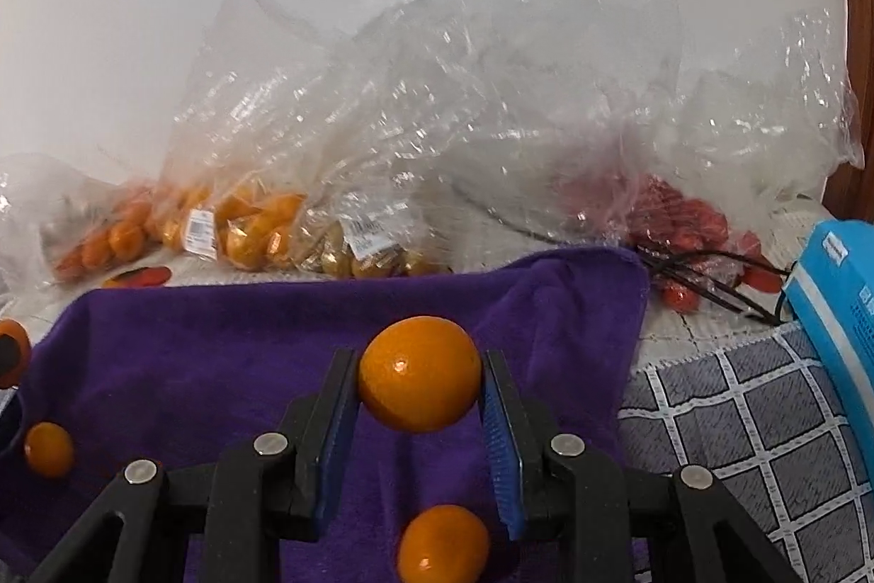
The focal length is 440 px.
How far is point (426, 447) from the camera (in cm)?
17.9
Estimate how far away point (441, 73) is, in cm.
23.4
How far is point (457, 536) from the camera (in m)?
0.122
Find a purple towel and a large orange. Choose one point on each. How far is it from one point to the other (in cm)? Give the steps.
Purple towel: pixel (172, 375), depth ≈ 23.4 cm
Large orange: pixel (420, 372), depth ≈ 10.3 cm
Difference in the image plane ≈ 16.2 cm
Depth difference = 23.4 - 10.3 = 13.1 cm
Total distance = √(difference in the image plane² + depth difference²) = √(16.2² + 13.1²) = 20.8 cm
